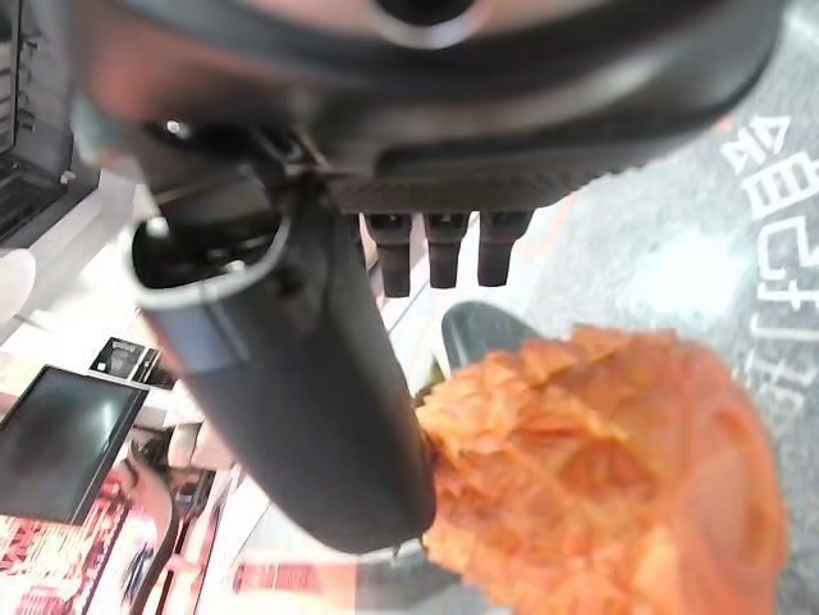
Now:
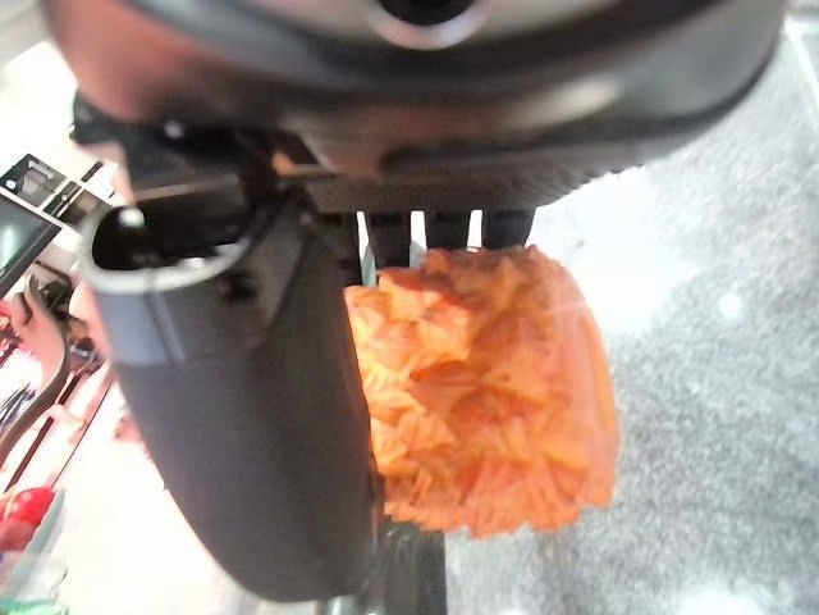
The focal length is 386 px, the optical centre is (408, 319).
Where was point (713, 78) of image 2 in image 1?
on the gripper
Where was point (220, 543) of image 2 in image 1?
on the gripper
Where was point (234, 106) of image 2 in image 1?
on the gripper
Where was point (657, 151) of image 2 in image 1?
on the gripper
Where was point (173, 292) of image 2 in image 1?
moved
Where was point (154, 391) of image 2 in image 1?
on the gripper
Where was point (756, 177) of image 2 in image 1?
out of view
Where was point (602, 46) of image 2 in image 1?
on the gripper
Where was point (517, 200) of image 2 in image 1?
on the gripper
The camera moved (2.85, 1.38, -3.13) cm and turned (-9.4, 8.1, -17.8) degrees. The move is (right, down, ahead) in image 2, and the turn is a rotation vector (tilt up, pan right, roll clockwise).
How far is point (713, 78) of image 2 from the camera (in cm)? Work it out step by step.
Same point in image 1: it moves with the camera, so can't triangulate
Estimated depth ≈ 4.5 cm
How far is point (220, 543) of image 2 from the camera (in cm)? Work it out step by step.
Same point in image 1: it moves with the camera, so can't triangulate
Estimated depth ≈ 6.2 cm
